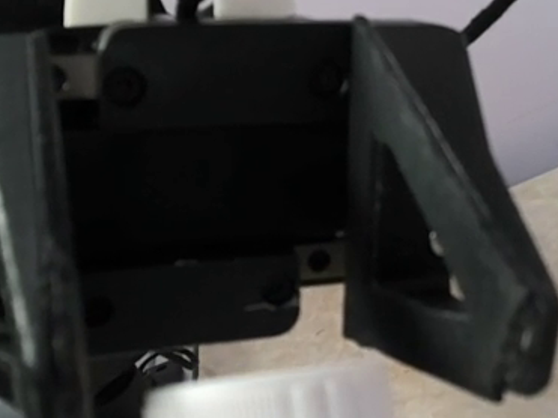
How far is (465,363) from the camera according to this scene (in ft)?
0.366

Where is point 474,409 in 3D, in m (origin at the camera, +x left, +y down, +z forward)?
(-0.131, 0.134, 0.496)

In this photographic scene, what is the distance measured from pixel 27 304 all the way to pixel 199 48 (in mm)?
73

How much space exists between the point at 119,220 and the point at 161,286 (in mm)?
16

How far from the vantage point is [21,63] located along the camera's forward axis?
0.394 feet

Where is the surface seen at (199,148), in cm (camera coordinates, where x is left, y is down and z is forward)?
(1.6, -1.2, 15.1)

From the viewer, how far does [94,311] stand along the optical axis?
0.151m

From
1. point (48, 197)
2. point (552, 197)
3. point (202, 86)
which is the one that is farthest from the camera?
point (552, 197)

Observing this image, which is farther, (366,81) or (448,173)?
(366,81)

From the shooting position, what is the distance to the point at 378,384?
0.103 meters

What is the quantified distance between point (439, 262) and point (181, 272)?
0.052 metres

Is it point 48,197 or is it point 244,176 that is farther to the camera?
point 244,176

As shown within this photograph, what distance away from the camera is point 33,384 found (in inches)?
3.05

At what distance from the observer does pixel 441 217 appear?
4.63 inches

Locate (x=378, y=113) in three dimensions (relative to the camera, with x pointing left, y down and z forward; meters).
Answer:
(-0.018, -0.018, 0.140)

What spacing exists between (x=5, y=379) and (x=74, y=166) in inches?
1.79

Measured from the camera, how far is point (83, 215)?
14.9cm

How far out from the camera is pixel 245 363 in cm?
66.4

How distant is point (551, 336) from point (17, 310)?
6.5 centimetres

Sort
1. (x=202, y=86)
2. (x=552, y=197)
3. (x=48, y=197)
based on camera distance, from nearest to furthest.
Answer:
(x=48, y=197)
(x=202, y=86)
(x=552, y=197)

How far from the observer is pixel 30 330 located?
3.18 inches

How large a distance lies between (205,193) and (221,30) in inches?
1.29
